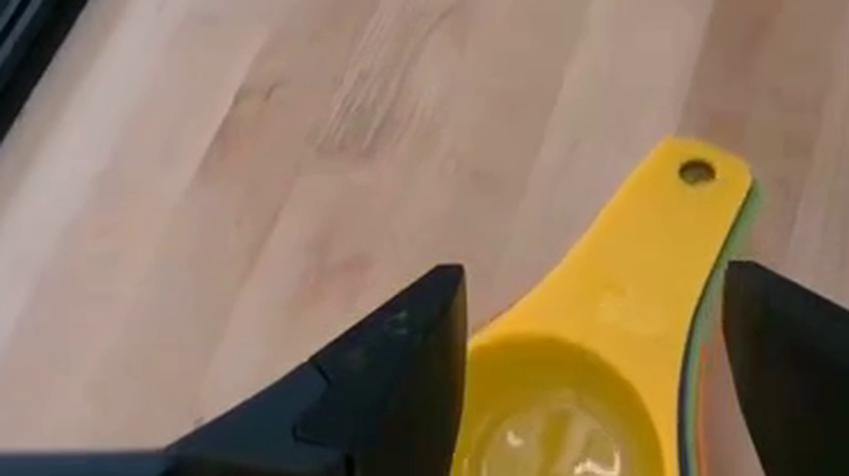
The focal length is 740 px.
(1) How big is the sideways gap from the hand to the yellow cup at pixel <561, 458>, and which way?
Solution: left 0.3 centimeters
(2) what's the forward distance to the yellow cup at pixel <561, 458> from the fingertips along the approach axis
[1] 2.6 centimeters
[2] 5.7 centimeters
Solution: 2
(3) Vertical misalignment, gripper frame, to the yellow cup at pixel <561, 458>: how much and which way?
[1] down 7.7 centimeters
[2] up 7.7 centimeters
Solution: 1
